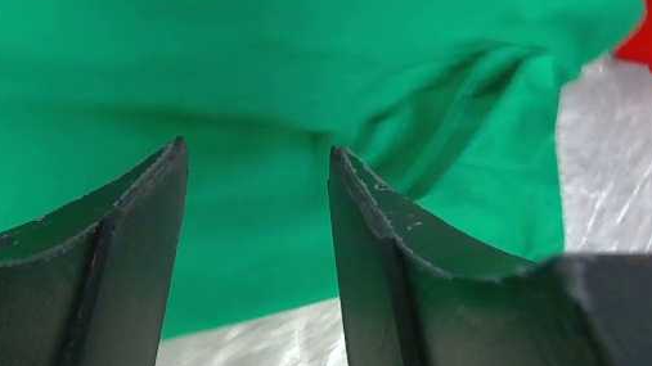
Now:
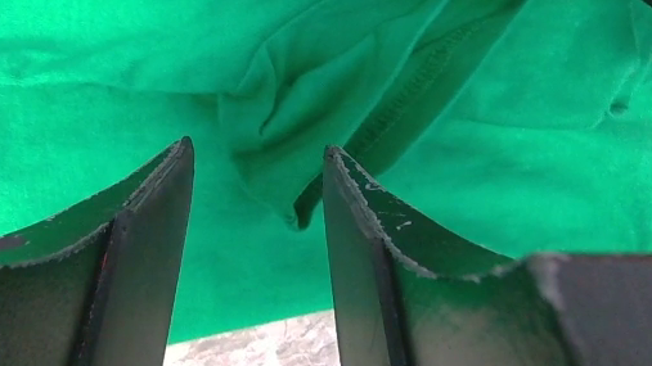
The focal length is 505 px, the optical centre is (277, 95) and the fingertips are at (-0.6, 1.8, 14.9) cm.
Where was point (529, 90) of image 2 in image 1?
[489, 146]
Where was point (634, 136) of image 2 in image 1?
[535, 179]
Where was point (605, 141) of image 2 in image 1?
[522, 182]
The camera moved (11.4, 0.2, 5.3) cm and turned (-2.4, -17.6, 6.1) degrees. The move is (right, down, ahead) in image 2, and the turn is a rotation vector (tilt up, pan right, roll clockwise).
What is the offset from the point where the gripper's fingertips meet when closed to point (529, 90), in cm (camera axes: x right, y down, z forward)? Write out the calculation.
Same point in image 1: (489, 146)
Lens distortion: small
Corrected for the turn = (489, 146) rotated by (2.4, 17.6, -6.1) degrees = (709, 96)
Shift in x = 709 − 529 = 180 px
Pixels from centre = 709 − 277 = 432 px
Depth = (focal length × move right − pixels from centre × move ahead) / shift = (505 × 11.4 − 432 × 5.3) / 180 = (5757 − 2289.6) / 180 = 3467.4 / 180 = 19.3 cm
Right of the camera = (x − centre x) × depth / focal length = (529 − 277) × 19.3 / 505 = 9.6 cm
Down from the camera = (y − centre y) × depth / focal length = (90 − 95) × 19.3 / 505 = -0.2 cm
From the fingertips = (right, down, depth) − fingertips = (9.6, -0.2, 19.3) − (-0.6, 1.8, 14.9) = (10.2, -2.0, 4.4) cm
Would the fingertips close on that exact spot? no
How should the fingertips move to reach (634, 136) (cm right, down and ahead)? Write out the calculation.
Same point in image 1: (535, 179)
Lens distortion: small
Corrected for the turn = (535, 179) rotated by (2.4, 17.6, -6.1) degrees = (783, 131)
Shift in x = 783 − 634 = 149 px
Pixels from centre = 783 − 277 = 506 px
Depth = (focal length × move right − pixels from centre × move ahead) / shift = (505 × 11.4 − 506 × 5.3) / 149 = (5757 − 2681.8) / 149 = 3075.2 / 149 = 20.6 cm
Right of the camera ≈ 14.8 cm
Down from the camera ≈ 1.7 cm
From the fingertips = (right, down, depth) − fingertips = (14.8, 1.7, 20.6) − (-0.6, 1.8, 14.9) = (15.4, -0.1, 5.7) cm
Would the fingertips close on that exact spot? no
